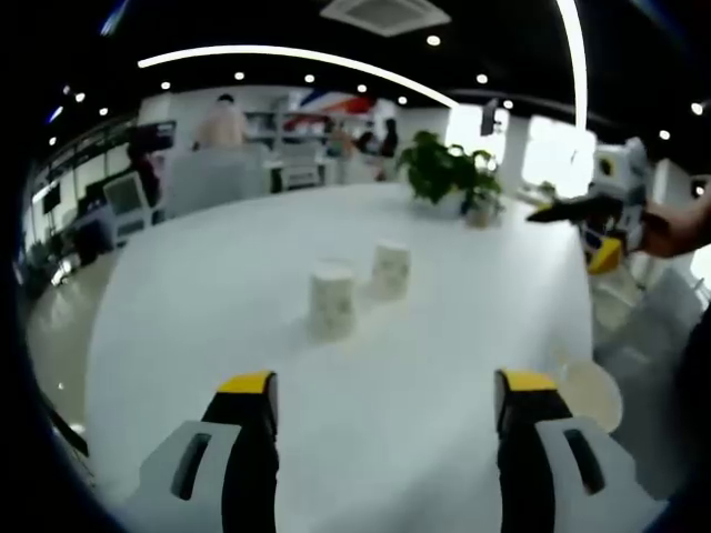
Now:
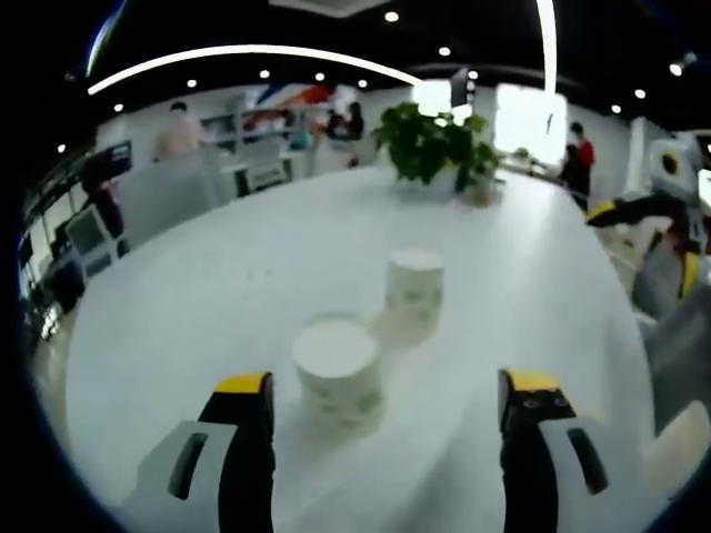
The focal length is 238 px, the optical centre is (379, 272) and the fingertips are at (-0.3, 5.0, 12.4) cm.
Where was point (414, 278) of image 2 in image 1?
[390, 254]
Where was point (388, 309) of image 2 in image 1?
[373, 276]
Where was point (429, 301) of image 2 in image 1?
[398, 272]
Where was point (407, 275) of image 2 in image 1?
[385, 252]
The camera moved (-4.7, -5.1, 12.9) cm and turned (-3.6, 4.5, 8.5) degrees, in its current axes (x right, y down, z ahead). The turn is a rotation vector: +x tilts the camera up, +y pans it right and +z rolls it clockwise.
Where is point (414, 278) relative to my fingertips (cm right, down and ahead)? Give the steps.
Same point in image 1: (390, 254)
Lens distortion: small
With the camera's turn undone = (390, 254) rotated by (3.6, -4.5, -8.5) degrees = (367, 239)
Parallax in x = 367 − 414 = -47 px
Pixels from centre = 367 − 379 = -12 px
Depth = (focal length × move right − pixels from centre × move ahead) ÷ parallax = (238 × (-4.7) − (-12) × 12.9) ÷ (-47) = (-1118.6 − (-154.8)) ÷ (-47) = -963.8 ÷ (-47) = 20.5 cm
Right of the camera = (x − centre x) × depth ÷ focal length = (414 − 379) × 20.5 ÷ 238 = 3.0 cm
Down from the camera = (y − centre y) × depth ÷ focal length = (278 − 272) × 20.5 ÷ 238 = 0.5 cm
From the fingertips = (right, down, depth) − fingertips = (3.0, 0.5, 20.5) − (-0.3, 5.0, 12.4) = (3.3, -4.5, 8.1) cm
Between the fingers? no
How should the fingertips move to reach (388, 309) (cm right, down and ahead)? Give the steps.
Same point in image 1: (373, 276)
Lens distortion: small
With the camera's turn undone = (373, 276) rotated by (3.6, -4.5, -8.5) degrees = (354, 263)
Parallax in y = 263 − 309 = -46 px
Pixels from centre = 263 − 272 = -9 px
Depth = (focal length × move down − pixels from centre × move ahead) ÷ parallax = (238 × (-5.1) − (-9) × 12.9) ÷ (-46) = (-1213.8 − (-116.1)) ÷ (-46) = -1097.7 ÷ (-46) = 23.9 cm
Right of the camera = (x − centre x) × depth ÷ focal length = (388 − 379) × 23.9 ÷ 238 = 0.9 cm
Down from the camera = (y − centre y) × depth ÷ focal length = (309 − 272) × 23.9 ÷ 238 = 3.7 cm
From the fingertips = (right, down, depth) − fingertips = (0.9, 3.7, 23.9) − (-0.3, 5.0, 12.4) = (1.2, -1.3, 11.5) cm
Between the fingers? no
